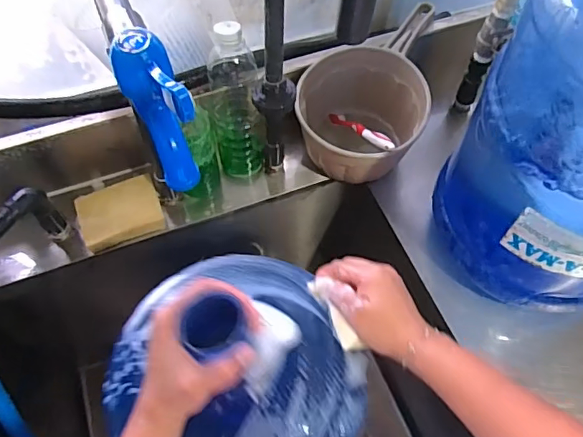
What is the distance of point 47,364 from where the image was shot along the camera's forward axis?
679 mm

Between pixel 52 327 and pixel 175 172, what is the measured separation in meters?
0.500

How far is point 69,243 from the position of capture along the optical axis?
2.128 feet

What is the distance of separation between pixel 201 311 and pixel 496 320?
0.384 metres

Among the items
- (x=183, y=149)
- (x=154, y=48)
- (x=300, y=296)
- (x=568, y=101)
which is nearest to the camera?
(x=154, y=48)

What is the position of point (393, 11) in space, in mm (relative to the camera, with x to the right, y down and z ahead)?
(157, -320, 758)

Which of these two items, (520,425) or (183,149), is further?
(520,425)

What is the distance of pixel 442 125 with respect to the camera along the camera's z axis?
2.614ft

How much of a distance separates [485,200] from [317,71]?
30.8cm

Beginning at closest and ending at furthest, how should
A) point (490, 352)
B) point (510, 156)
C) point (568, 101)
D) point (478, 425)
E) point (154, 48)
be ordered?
point (154, 48) < point (568, 101) < point (478, 425) < point (510, 156) < point (490, 352)

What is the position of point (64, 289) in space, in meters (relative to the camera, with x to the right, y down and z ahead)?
(-0.310, 0.096, 0.671)

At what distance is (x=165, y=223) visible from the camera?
2.144ft

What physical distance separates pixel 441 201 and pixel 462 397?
259 millimetres

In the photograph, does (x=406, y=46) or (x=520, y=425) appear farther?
(x=406, y=46)

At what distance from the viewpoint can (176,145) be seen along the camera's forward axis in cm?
27.6

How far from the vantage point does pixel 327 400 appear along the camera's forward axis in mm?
443

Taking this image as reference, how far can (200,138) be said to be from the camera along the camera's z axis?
56.9cm

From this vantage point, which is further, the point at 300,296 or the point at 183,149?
the point at 300,296

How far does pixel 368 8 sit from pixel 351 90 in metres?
0.455

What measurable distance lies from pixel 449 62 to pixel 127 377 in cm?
64.8

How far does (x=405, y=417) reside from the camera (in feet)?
2.784

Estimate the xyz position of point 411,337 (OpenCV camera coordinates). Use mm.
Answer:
(108, 107, 442)

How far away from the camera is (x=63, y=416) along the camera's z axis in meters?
0.697
